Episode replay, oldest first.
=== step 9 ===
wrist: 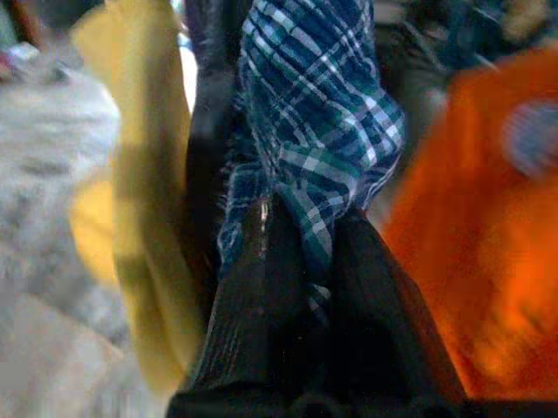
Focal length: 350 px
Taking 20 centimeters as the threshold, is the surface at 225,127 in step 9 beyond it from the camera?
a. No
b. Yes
a

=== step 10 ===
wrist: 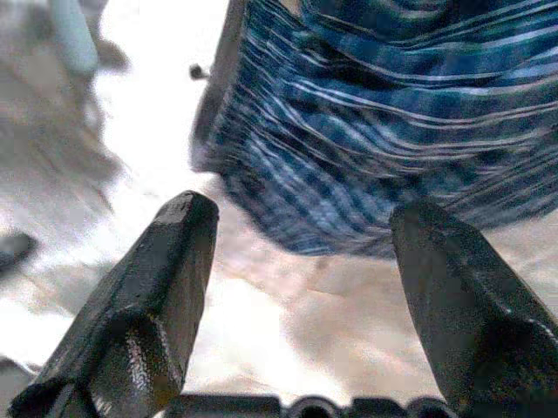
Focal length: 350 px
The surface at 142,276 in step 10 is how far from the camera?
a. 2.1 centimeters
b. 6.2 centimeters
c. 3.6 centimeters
b

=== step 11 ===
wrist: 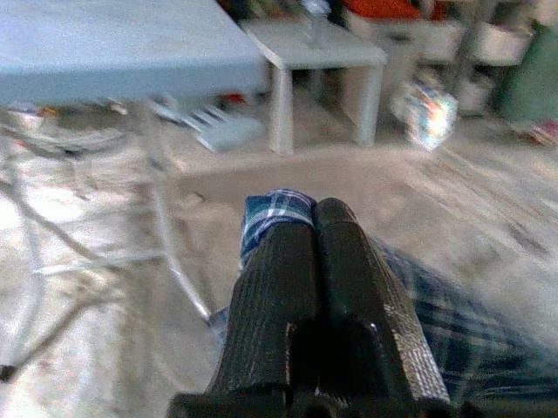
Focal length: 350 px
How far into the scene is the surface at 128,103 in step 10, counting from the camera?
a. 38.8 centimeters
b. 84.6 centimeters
b

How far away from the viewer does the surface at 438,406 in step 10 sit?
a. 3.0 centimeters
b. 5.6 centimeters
b

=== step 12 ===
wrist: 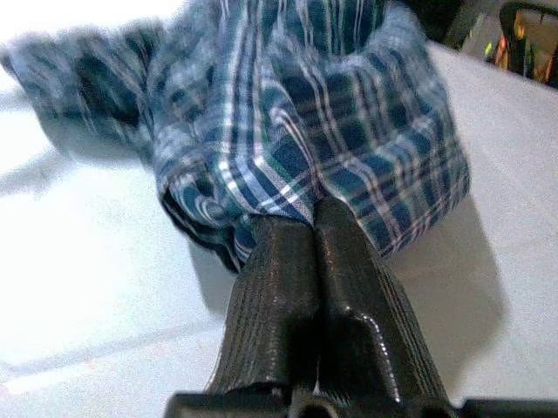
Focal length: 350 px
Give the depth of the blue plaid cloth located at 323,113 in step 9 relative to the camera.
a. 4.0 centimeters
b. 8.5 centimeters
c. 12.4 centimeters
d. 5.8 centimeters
b

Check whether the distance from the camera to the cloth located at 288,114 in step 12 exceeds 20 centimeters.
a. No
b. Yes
a

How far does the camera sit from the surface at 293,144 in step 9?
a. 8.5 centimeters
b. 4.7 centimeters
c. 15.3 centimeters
a

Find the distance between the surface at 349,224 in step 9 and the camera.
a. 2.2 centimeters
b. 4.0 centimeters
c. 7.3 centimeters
c

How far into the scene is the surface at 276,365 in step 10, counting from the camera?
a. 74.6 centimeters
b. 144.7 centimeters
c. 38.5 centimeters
a

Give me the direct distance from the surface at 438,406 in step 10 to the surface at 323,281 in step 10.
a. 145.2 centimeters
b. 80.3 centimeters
b

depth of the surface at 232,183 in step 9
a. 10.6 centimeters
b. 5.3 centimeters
a

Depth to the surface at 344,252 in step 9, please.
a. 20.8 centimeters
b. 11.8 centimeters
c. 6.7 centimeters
c

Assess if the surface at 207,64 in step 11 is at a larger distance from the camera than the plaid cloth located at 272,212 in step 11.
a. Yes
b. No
a

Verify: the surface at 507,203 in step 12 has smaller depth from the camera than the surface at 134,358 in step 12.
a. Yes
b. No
b

